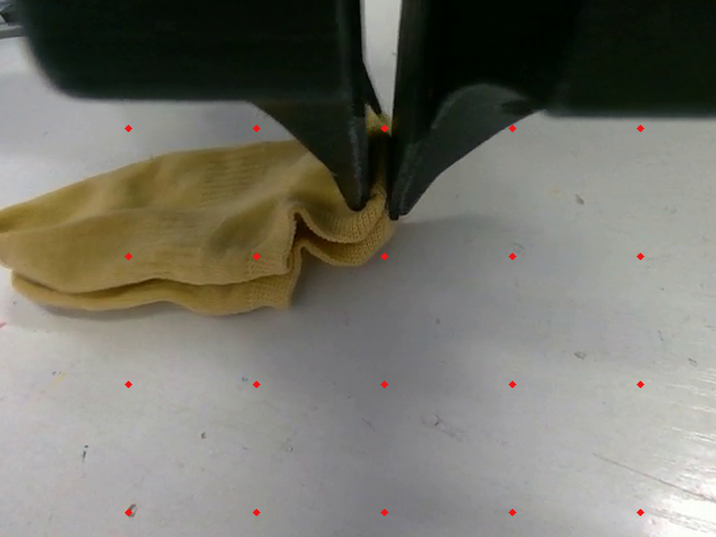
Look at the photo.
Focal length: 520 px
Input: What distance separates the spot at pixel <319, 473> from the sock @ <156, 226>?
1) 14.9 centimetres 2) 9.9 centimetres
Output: 2)
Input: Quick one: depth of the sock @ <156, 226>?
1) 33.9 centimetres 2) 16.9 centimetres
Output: 2)
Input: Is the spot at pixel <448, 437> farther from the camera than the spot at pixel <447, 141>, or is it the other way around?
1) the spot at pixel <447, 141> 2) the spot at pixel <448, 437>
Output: 2)
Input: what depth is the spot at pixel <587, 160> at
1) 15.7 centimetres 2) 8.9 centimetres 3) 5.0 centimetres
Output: 1)
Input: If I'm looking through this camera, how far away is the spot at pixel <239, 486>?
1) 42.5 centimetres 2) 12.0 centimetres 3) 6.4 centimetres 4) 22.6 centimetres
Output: 2)
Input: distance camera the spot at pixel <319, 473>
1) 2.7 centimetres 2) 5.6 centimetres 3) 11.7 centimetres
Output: 3)
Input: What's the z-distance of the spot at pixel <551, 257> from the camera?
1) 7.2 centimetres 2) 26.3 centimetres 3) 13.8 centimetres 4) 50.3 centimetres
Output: 3)
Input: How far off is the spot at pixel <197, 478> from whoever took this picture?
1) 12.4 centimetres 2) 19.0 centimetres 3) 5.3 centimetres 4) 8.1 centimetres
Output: 1)
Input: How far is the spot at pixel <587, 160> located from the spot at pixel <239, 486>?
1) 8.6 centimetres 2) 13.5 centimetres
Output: 2)
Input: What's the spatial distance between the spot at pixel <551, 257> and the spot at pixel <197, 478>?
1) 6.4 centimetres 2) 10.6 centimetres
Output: 2)
